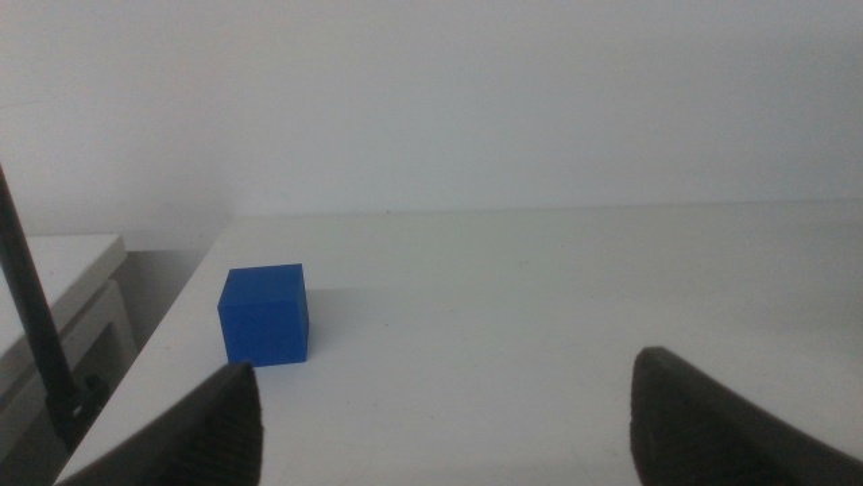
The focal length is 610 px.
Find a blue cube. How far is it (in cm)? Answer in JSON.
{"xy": [262, 303], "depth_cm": 39.5}
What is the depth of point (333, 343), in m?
0.448
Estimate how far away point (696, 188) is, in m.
0.645
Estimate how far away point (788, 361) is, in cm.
40.7
